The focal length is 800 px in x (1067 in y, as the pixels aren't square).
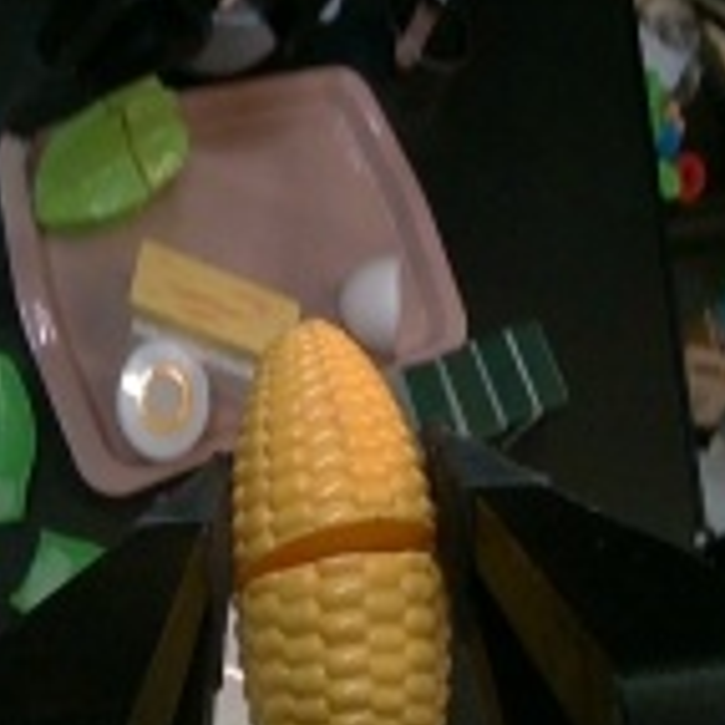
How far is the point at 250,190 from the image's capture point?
1.268ft

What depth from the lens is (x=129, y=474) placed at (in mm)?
316

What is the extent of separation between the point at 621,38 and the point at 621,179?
0.09m

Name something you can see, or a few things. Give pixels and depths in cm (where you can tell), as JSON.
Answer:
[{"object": "pinkish board", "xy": [286, 185], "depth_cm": 39.6}, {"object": "yellow corn", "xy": [332, 605]}]

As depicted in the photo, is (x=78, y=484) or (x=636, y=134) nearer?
(x=78, y=484)

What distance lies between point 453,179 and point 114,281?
0.631 ft

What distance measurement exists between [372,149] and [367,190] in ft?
0.06

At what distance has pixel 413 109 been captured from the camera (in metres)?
0.44

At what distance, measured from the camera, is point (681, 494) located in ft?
1.42

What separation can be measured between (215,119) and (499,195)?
0.527 feet

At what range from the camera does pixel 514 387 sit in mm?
371

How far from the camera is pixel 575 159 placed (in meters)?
0.48

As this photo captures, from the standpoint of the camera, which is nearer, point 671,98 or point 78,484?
point 78,484

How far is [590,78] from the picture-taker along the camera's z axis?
0.51 metres

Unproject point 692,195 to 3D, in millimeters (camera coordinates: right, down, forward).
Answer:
(209, -80, 516)

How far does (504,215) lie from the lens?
1.456 ft

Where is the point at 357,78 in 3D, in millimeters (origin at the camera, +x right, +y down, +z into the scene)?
(-3, -115, 428)
